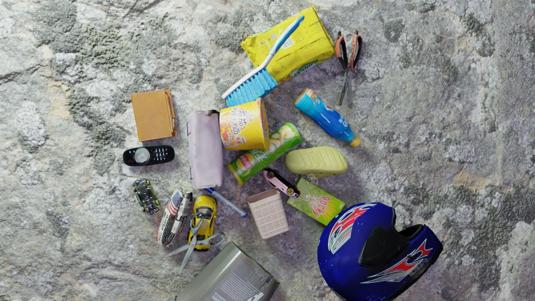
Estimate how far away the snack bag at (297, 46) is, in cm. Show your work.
Endpoints: (253, 65), (325, 28)
Physical size ≈ 22.7 cm
Size in pixels = √((325 − 253)² + (65 − 28)²) = 81 px
Focal length ≈ 380 px
Depth = focal length × physical size / size in pixels = 380 × 22.7 / 81 = 106.5 cm
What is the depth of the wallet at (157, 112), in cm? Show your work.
Endpoints: (150, 91), (158, 139)
Physical size ≈ 13.0 cm
Size in pixels = √((158 − 150)² + (139 − 91)²) = 49 px
Depth = focal length × physical size / size in pixels = 380 × 13.0 / 49 = 100.8 cm
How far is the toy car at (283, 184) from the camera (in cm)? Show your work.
Endpoints: (264, 169), (297, 197)
Physical size ≈ 12.3 cm
Size in pixels = √((297 − 264)² + (197 − 169)²) = 43 px
Depth = focal length × physical size / size in pixels = 380 × 12.3 / 43 = 108.7 cm
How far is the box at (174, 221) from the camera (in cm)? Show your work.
Endpoints: (188, 191), (167, 247)
Physical size ≈ 16.1 cm
Size in pixels = √((188 − 167)² + (247 − 191)²) = 60 px
Depth = focal length × physical size / size in pixels = 380 × 16.1 / 60 = 102.0 cm
